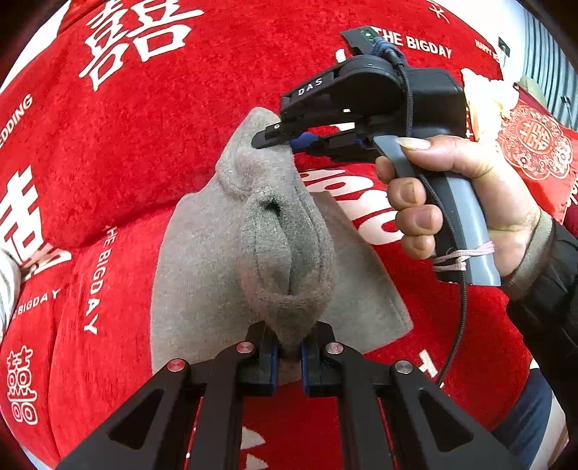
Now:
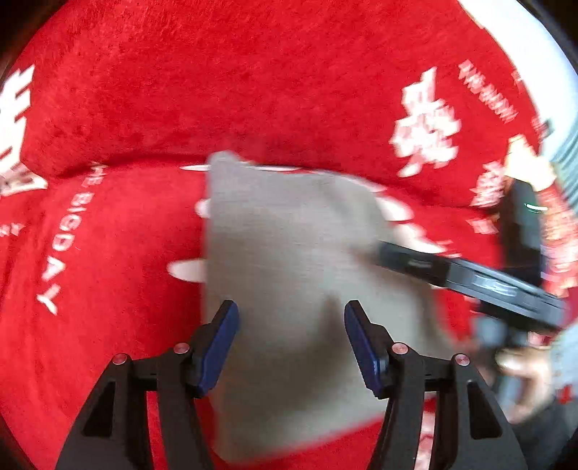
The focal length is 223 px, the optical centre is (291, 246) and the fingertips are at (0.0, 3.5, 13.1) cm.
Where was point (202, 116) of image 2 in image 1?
[171, 168]
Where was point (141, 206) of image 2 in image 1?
[150, 246]
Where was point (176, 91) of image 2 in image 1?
[148, 156]
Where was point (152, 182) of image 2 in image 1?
[154, 227]
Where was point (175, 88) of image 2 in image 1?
[146, 154]
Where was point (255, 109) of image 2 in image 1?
[207, 148]
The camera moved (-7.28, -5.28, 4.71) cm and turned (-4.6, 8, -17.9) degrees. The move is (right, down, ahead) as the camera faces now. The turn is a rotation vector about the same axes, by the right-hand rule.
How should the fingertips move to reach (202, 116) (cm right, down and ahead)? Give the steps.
Same point in image 1: (171, 168)
Lens distortion: too large to triangulate
Estimated depth ≈ 22.4 cm
Right of the camera ≈ -10.9 cm
Down from the camera ≈ -15.9 cm
Offset = (right, down, depth) − fingertips = (-10.9, -15.9, 22.4) − (0.0, 3.5, 13.1) = (-10.9, -19.4, 9.3) cm
Between the fingers? no
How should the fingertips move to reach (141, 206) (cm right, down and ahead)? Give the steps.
Same point in image 1: (150, 246)
Lens distortion: too large to triangulate
Estimated depth ≈ 23.4 cm
Right of the camera ≈ -19.1 cm
Down from the camera ≈ -5.1 cm
Offset = (right, down, depth) − fingertips = (-19.1, -5.1, 23.4) − (0.0, 3.5, 13.1) = (-19.1, -8.6, 10.3) cm
Between the fingers? no
